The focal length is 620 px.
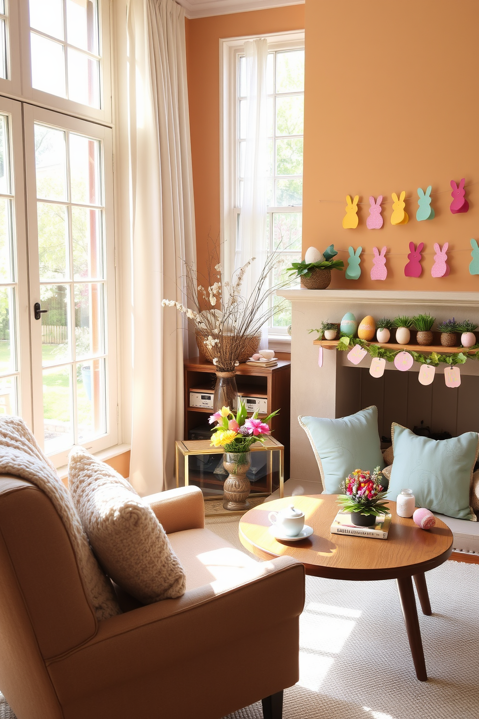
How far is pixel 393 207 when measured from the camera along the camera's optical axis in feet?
10.9

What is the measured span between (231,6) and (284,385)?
244cm

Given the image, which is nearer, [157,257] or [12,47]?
[12,47]

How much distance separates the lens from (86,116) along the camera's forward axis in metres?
3.38

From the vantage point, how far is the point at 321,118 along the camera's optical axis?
3439 millimetres

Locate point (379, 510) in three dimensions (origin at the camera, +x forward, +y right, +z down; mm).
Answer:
(2268, 514, 553)

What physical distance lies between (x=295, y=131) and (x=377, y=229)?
107 centimetres

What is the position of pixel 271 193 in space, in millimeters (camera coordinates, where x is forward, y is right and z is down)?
(4098, 213, -1099)

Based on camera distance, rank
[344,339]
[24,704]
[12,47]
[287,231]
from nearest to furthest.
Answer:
[24,704], [12,47], [344,339], [287,231]

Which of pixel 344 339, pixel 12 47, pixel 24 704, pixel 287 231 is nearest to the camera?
pixel 24 704

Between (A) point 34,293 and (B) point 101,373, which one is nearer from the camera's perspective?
(A) point 34,293

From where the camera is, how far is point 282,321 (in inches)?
165

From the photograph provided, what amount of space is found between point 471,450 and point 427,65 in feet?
6.44

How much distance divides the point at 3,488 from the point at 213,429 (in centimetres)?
226

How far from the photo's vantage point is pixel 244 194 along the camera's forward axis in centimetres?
400

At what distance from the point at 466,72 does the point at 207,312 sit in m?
1.90

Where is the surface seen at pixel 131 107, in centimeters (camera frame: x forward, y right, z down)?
(353, -62, -144)

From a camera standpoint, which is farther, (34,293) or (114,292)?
(114,292)

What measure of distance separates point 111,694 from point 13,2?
9.49ft

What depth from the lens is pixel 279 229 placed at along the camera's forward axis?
13.5ft

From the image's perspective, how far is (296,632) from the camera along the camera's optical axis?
5.84ft

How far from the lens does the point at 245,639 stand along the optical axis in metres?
1.67

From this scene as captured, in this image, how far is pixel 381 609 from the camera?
2.54 m
